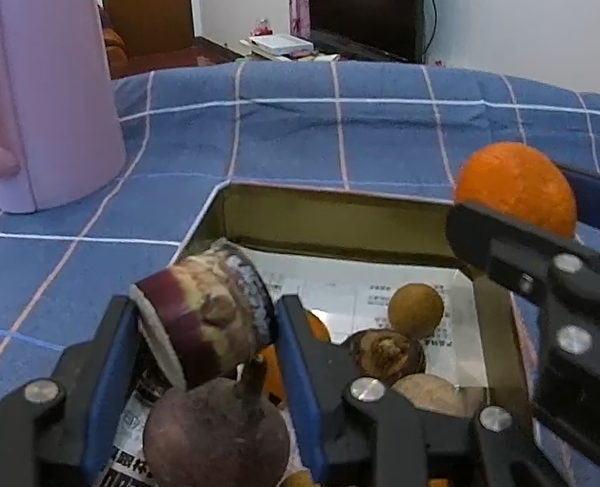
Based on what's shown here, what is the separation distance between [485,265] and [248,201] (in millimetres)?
153

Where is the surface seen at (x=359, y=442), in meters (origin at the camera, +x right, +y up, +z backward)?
(0.013, -0.037, -0.077)

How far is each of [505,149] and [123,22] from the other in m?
4.305

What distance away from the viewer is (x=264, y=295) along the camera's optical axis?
0.112m

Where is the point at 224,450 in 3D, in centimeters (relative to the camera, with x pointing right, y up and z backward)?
(-2.0, -6.2, -12.0)

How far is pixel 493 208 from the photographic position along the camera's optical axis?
0.406ft

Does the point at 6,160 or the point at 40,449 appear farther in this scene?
the point at 6,160

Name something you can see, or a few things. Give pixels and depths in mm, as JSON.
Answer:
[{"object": "open metal tin", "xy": [331, 208], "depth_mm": 241}, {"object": "tall pink kettle", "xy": [16, 72], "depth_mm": 232}]

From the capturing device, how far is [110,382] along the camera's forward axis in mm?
83

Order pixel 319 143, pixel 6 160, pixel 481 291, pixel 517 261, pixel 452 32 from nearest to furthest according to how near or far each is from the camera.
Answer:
pixel 517 261 < pixel 481 291 < pixel 6 160 < pixel 319 143 < pixel 452 32

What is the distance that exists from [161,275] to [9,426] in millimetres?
57

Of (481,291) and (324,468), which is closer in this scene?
(324,468)

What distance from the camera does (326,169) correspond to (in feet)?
1.141

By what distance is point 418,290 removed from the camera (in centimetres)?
20.6

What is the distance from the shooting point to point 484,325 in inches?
8.10

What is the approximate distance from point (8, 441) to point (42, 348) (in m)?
0.151

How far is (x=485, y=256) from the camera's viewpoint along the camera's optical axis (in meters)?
0.121

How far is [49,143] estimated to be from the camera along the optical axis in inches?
10.81
